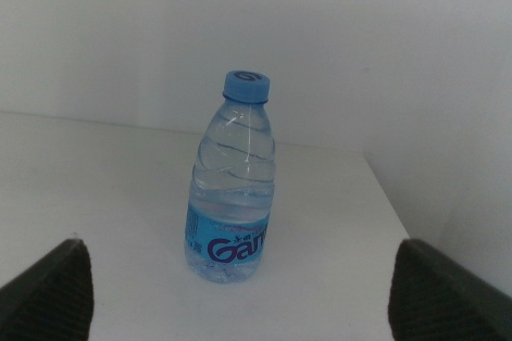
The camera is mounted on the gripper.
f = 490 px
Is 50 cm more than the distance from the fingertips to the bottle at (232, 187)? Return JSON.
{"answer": true}
